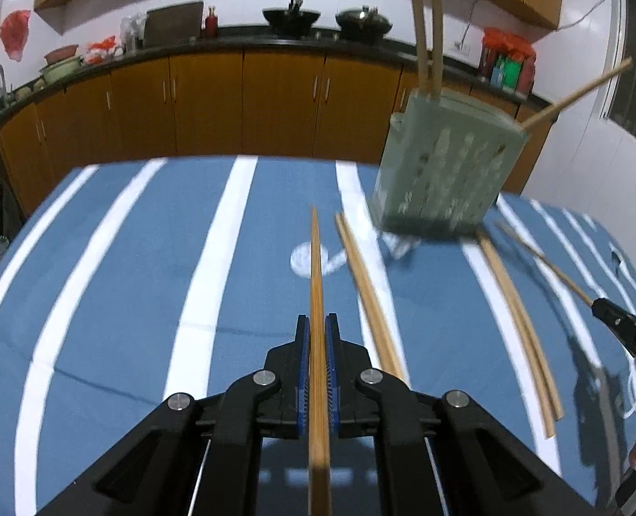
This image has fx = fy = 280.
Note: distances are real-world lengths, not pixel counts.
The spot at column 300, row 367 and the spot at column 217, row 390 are 4.0 inches apart.
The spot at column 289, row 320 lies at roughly 7.7 inches from the camera.
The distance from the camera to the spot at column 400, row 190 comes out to 9.5 inches.
